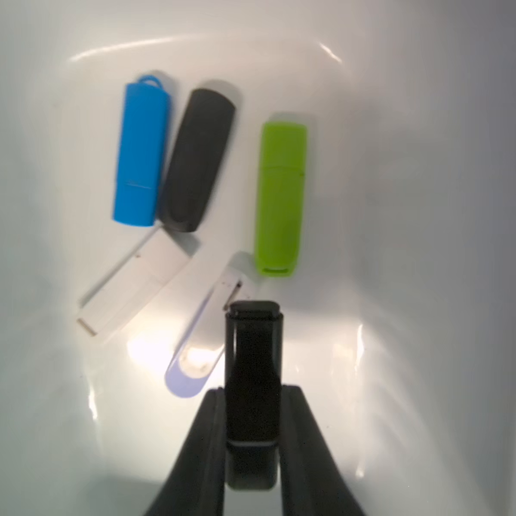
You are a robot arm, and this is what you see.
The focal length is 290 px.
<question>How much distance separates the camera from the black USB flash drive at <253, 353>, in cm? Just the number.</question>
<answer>8.1</answer>
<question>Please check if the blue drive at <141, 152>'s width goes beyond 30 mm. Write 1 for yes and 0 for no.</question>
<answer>0</answer>
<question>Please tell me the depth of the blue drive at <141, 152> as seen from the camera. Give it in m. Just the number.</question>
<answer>0.115</answer>
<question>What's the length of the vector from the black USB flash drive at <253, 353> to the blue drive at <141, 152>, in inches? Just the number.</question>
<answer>3.3</answer>
